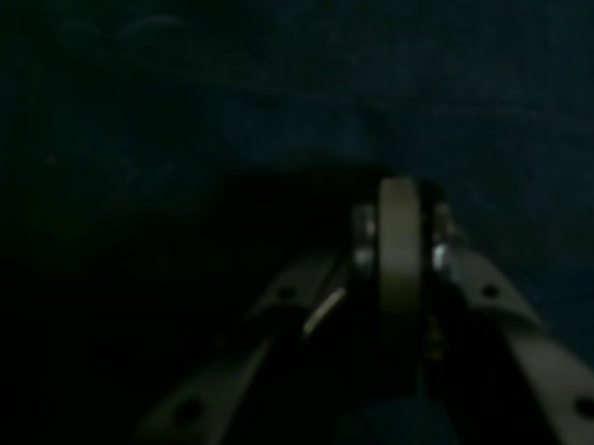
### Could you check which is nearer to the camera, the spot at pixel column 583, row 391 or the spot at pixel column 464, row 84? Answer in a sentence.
The spot at pixel column 583, row 391 is closest.

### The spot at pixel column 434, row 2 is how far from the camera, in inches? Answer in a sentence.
The spot at pixel column 434, row 2 sits about 5.2 inches away.

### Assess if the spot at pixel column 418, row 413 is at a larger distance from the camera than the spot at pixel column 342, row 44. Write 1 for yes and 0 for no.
0

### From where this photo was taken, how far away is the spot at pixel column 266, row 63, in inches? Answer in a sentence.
The spot at pixel column 266, row 63 sits about 5.1 inches away.

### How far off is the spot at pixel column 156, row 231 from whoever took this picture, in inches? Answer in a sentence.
It's 4.4 inches away.

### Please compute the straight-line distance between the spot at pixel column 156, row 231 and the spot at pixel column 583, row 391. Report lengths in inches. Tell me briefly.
Close to 3.4 inches.

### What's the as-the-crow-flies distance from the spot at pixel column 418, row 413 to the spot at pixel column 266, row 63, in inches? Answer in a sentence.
I'd say 3.6 inches.

